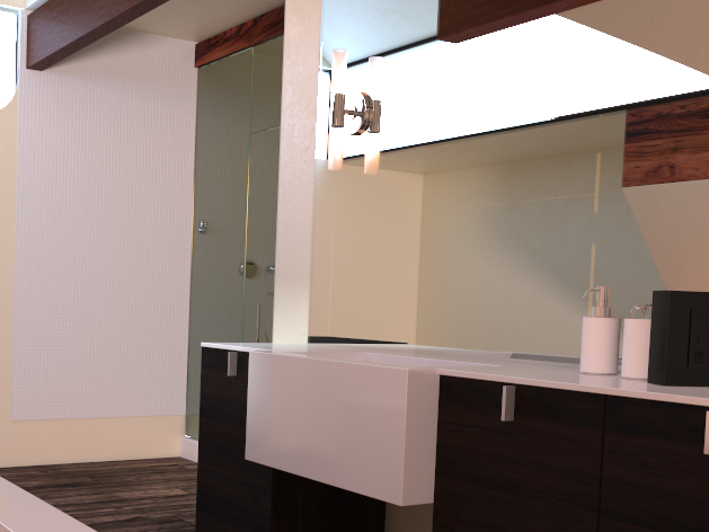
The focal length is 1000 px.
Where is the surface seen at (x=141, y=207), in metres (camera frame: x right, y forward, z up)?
(-1.26, 5.90, 0.34)

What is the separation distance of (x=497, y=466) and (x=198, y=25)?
450 centimetres

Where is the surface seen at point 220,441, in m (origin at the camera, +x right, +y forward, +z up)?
(-0.36, 2.68, -0.48)

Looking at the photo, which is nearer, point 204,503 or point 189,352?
point 204,503

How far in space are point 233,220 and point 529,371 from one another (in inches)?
152

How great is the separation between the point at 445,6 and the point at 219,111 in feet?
11.3

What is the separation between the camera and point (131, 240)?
19.2 ft

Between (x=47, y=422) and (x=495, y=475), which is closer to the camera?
(x=495, y=475)

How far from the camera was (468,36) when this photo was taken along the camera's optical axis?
2.52 m

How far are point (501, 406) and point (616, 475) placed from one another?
0.28 m

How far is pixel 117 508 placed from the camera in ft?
14.6

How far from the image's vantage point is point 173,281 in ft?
19.7

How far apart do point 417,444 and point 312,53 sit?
5.18 feet

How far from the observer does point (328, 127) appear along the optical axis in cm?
299

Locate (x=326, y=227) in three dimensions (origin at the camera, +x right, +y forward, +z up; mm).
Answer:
(-84, 2966, 113)

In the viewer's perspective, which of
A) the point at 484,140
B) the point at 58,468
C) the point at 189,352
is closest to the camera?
the point at 484,140

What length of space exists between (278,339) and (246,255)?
2.38 m

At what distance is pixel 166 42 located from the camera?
19.8ft

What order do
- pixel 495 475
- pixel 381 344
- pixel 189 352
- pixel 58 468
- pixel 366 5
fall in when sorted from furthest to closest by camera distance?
pixel 189 352 → pixel 58 468 → pixel 366 5 → pixel 381 344 → pixel 495 475

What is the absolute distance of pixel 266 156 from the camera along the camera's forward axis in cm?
540

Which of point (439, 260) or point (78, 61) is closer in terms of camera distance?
point (439, 260)

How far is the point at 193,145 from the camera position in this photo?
6.11 meters

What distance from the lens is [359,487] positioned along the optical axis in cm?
202
